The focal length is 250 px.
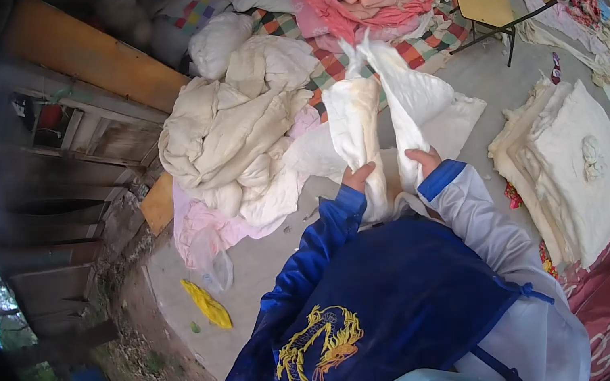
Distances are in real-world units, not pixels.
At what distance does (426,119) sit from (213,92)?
4.011ft

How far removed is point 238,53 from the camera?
140.1 centimetres

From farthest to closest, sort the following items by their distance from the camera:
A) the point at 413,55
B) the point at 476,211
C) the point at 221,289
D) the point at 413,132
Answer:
the point at 221,289
the point at 413,55
the point at 413,132
the point at 476,211

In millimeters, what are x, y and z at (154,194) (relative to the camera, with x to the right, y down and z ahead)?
(-1374, 74, 1960)

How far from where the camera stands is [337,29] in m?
1.225

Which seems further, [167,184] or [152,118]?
[167,184]

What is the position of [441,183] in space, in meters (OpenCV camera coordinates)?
(0.273, -0.008, 0.444)

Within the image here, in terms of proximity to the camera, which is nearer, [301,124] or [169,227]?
[301,124]

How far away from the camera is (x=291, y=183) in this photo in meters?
1.530

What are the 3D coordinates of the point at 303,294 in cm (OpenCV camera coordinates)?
(-0.7, 19.3, 43.0)

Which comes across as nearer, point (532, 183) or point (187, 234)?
point (532, 183)

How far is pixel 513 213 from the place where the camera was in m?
1.094

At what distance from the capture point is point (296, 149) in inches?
50.04

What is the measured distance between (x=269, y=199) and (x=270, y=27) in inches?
48.92

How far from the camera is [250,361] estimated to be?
25.9 centimetres

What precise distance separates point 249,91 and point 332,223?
119.2 centimetres

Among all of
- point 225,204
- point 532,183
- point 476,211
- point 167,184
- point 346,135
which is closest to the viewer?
point 476,211

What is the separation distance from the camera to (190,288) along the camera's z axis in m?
1.794

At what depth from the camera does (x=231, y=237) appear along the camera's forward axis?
1.698 metres

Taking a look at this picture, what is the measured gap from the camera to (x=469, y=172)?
0.430 metres

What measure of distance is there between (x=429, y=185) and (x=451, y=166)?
0.067 m

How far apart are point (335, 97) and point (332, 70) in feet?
3.313

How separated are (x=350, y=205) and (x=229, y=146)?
985 millimetres
